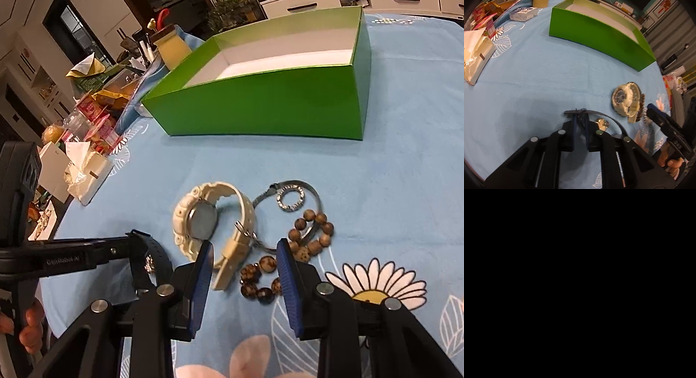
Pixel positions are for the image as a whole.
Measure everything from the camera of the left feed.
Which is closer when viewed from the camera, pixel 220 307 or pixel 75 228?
pixel 220 307

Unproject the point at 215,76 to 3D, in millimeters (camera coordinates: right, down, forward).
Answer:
(-32, -205, 389)

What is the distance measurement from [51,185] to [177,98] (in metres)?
0.407

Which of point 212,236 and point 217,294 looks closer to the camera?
point 217,294

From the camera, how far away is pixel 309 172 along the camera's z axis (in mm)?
182

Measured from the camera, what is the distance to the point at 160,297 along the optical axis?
74 millimetres

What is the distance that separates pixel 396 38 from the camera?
241 mm

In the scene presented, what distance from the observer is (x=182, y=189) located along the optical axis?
0.809 ft

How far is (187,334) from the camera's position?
0.217ft

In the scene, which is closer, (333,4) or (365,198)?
(365,198)

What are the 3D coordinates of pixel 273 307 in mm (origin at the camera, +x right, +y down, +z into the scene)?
(26, 76, 132)

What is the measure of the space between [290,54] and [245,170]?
9.60 inches

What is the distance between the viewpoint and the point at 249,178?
0.684 ft

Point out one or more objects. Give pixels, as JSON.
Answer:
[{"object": "bead bracelet", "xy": [269, 280]}]

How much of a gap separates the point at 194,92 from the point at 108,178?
0.243 meters

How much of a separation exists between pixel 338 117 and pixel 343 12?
0.203 metres

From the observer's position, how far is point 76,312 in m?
0.215

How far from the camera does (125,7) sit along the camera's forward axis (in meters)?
1.796
